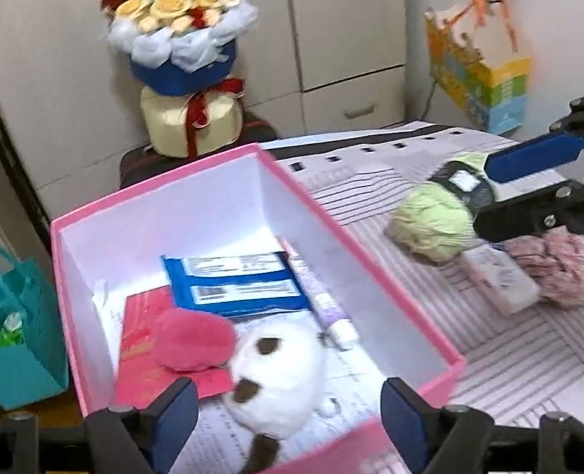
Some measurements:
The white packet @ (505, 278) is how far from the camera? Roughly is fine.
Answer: 40cm or so.
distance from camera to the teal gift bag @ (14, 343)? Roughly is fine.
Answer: Somewhere near 85cm.
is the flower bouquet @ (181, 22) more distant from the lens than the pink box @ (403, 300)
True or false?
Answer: true
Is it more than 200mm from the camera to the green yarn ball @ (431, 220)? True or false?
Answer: true
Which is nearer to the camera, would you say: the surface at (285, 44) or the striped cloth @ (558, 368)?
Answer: The striped cloth @ (558, 368) is in front.
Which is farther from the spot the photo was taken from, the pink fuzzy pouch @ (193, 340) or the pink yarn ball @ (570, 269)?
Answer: My answer is the pink yarn ball.
